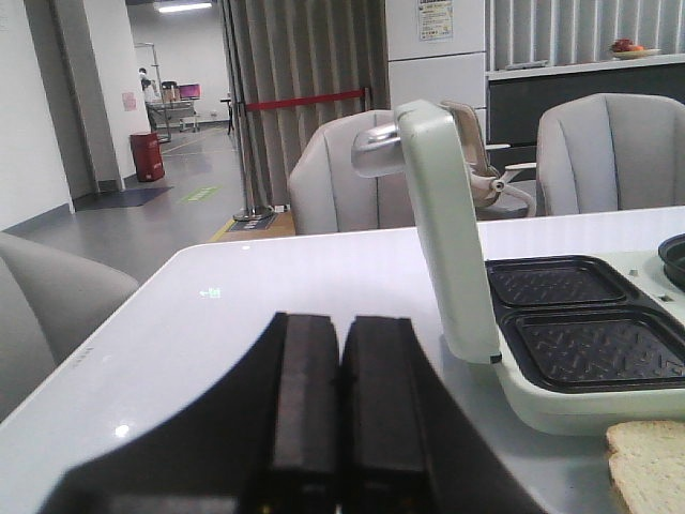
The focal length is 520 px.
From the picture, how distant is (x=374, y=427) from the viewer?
0.260 ft

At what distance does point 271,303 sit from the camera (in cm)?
67.8

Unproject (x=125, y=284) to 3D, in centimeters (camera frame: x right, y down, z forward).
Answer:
(-31.8, 7.5, 77.2)

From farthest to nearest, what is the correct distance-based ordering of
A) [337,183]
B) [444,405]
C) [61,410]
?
1. [337,183]
2. [61,410]
3. [444,405]

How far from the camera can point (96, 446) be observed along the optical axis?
0.44 m

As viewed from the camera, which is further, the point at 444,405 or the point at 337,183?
the point at 337,183

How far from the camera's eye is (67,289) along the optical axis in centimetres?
72.2

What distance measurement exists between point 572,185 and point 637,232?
540 millimetres

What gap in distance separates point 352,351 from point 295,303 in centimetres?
57.8

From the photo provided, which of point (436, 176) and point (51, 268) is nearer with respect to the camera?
point (436, 176)

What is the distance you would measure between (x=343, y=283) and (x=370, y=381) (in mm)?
633

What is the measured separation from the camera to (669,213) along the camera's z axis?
0.87 meters

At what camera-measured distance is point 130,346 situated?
23.64 inches

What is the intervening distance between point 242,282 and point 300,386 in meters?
0.68

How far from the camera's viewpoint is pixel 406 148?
32.5 centimetres

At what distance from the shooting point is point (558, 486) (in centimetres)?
34.9

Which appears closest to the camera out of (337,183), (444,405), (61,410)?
(444,405)

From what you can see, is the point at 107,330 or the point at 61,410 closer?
the point at 61,410

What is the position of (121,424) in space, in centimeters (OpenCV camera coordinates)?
(-19.3, 16.6, 46.0)

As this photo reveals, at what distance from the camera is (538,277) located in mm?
547

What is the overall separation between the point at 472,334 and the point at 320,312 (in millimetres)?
327

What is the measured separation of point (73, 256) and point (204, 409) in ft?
2.52

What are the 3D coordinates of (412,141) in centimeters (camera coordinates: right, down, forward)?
(4.2, -5.5, 31.6)
